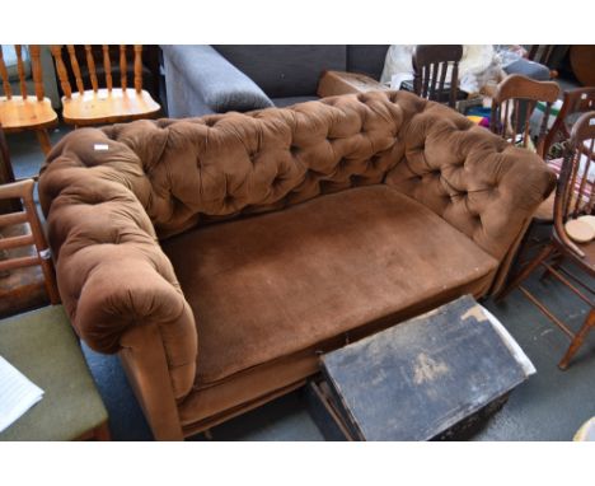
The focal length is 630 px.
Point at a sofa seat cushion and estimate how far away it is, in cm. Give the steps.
Location: (315, 275)
Edges: (191, 303), (471, 239)
Apparent size = √((471 - 191)² + (303 - 239)²) = 287 px
True size ≈ 106.0 cm
Distance from the camera = focal length × true size / apparent size = 630 × 106.0 / 287 = 232.7 cm
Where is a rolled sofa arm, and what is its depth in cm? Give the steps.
Location: (113, 253)
Edges: (62, 139), (177, 396)
Apparent size = √((177 - 62)² + (396 - 139)²) = 282 px
True size ≈ 79.3 cm
Distance from the camera = focal length × true size / apparent size = 630 × 79.3 / 282 = 177.2 cm
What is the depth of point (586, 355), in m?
2.639
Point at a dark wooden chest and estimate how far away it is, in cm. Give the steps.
Location: (422, 378)
Edges: (315, 406), (521, 353)
Apparent size = √((521 - 315)² + (406 - 353)²) = 213 px
True size ≈ 70.9 cm
Distance from the camera = focal length × true size / apparent size = 630 × 70.9 / 213 = 209.7 cm
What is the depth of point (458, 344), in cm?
220.0
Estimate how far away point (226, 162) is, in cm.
229.2
